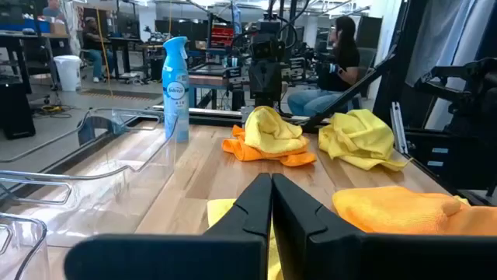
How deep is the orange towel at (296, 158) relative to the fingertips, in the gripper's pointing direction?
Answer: About 15.9 in
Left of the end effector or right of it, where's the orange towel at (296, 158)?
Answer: Right
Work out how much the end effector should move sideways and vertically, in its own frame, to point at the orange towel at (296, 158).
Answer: 3.5 in right and 6.4 in down
